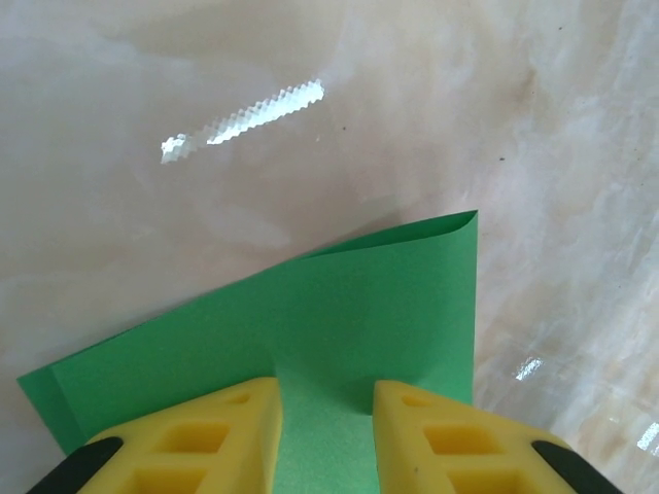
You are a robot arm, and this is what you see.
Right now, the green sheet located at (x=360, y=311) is 2.2 centimetres from the gripper tips.
